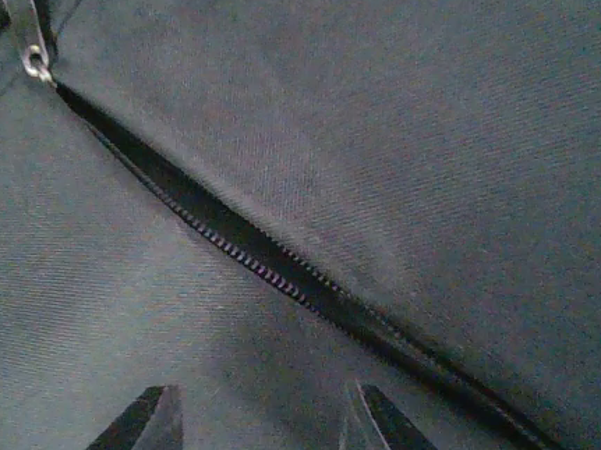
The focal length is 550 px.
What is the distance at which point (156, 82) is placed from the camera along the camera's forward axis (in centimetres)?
17.2

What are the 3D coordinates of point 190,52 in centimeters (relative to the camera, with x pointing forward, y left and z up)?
(17.1, 3.5, 5.5)

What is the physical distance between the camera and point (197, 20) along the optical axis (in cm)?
16.9

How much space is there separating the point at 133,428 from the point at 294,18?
0.131m

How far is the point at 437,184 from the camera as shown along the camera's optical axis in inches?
6.13

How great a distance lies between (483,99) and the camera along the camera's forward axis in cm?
15.8

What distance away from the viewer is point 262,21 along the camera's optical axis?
16.6 cm

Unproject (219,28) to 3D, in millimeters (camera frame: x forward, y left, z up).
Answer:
(168, 25, 61)

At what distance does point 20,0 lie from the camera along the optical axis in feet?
0.549

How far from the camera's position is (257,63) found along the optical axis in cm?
16.8

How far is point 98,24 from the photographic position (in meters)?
0.172

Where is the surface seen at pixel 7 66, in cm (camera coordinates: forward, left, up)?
(17.8, 10.0, 5.4)

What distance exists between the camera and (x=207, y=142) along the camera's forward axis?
0.163 meters
